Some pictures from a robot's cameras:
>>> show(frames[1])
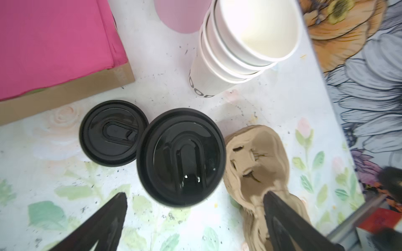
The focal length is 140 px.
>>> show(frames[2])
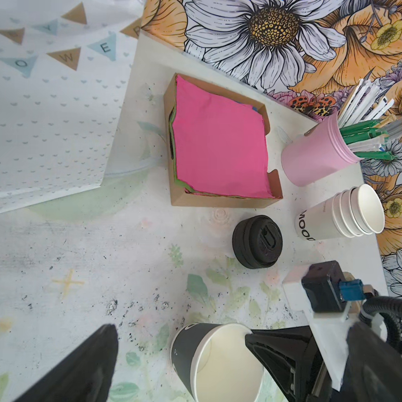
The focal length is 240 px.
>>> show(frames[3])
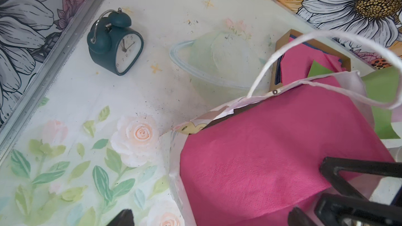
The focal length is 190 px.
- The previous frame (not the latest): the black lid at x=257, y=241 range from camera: 413 millimeters
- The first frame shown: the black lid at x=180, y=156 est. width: 85 millimeters
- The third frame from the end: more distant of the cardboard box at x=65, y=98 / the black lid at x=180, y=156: the cardboard box
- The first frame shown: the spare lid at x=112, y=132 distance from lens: 192 millimeters
